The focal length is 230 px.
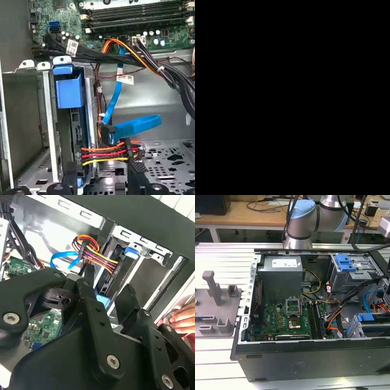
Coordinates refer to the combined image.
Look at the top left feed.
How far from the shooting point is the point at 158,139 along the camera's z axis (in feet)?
1.191

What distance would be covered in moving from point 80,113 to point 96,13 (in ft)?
0.591

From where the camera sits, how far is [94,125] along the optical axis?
225mm

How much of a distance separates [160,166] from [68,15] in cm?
25.0

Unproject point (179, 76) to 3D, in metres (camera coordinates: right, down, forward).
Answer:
(0.097, -0.026, 0.269)

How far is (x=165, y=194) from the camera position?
10.8 cm

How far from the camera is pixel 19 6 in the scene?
11.78 inches

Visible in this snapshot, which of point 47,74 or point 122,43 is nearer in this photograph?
point 47,74

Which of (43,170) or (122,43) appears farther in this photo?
(122,43)

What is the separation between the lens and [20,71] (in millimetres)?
218

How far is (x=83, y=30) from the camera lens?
0.337 m

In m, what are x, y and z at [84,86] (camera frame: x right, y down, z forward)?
(-0.013, -0.011, 0.220)

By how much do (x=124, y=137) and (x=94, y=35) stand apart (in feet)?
0.572

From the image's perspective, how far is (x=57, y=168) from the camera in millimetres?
220

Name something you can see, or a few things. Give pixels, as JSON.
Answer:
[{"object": "blue data cable", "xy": [130, 127]}]

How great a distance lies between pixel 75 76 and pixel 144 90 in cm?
17.1

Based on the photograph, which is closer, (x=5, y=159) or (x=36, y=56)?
(x=5, y=159)

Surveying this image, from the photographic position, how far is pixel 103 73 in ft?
1.167
